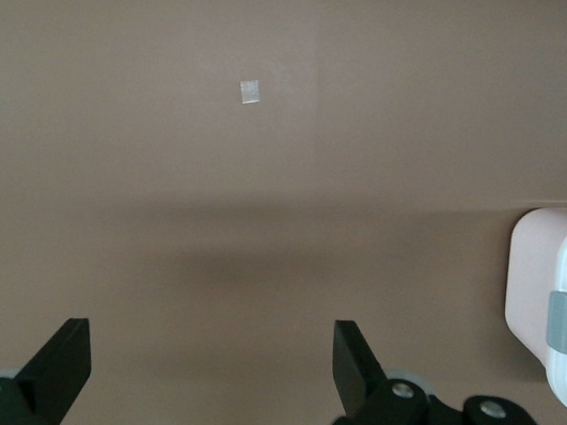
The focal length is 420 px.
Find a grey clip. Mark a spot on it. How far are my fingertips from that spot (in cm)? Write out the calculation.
Where the fingertips would meet: pixel (213, 329), depth ≈ 16.4 cm
Grey clip: pixel (562, 317), depth ≈ 44.7 cm
Forward = object depth - fingertip depth = 44.7 - 16.4 = 28.3 cm
Right of the fingertips ≈ 36.2 cm
Down from the fingertips ≈ 9.5 cm
Total distance = sqrt(forward^2 + right^2 + down^2) = sqrt(28.3^2 + 36.2^2 + 9.5^2) = 46.9 cm
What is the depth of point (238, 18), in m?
0.556
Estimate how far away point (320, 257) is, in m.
0.597
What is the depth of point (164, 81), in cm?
57.2
